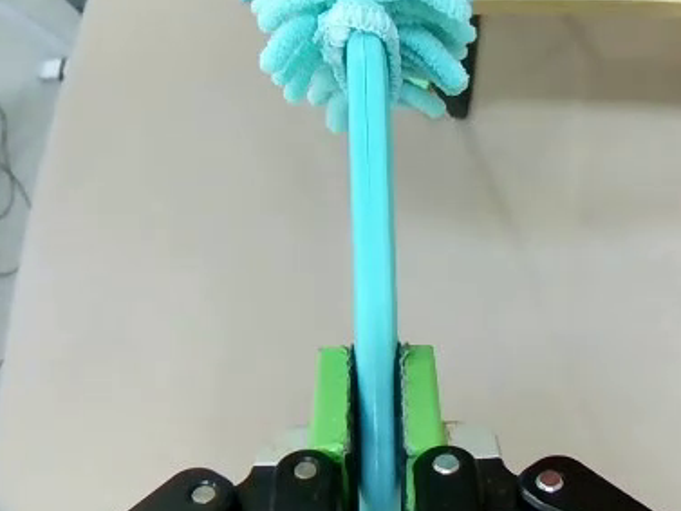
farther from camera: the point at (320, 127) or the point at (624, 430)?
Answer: The point at (320, 127).
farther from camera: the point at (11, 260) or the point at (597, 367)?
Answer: The point at (11, 260).
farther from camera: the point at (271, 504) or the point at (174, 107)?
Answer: The point at (174, 107).
